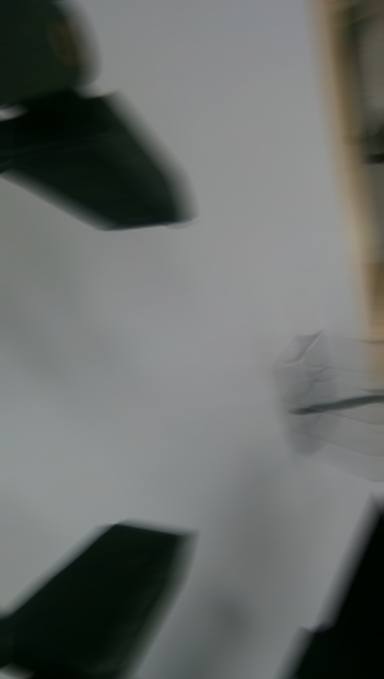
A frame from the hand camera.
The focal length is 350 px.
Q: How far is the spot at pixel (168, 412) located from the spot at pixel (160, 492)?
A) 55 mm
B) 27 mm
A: A) 55 mm
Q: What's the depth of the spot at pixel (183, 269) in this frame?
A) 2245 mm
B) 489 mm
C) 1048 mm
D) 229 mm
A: D) 229 mm
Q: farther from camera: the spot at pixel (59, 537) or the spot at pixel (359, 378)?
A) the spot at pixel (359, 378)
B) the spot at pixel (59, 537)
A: A) the spot at pixel (359, 378)
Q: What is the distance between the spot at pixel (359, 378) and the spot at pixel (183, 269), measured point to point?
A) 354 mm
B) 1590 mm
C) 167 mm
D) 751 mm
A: C) 167 mm
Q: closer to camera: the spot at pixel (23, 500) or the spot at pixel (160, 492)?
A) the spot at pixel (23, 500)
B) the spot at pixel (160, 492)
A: A) the spot at pixel (23, 500)
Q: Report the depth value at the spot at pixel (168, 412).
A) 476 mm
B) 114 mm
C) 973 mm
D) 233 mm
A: D) 233 mm
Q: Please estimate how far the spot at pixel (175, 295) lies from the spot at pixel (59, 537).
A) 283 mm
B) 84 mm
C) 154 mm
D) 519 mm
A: C) 154 mm
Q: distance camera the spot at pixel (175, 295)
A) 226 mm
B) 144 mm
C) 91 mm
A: A) 226 mm
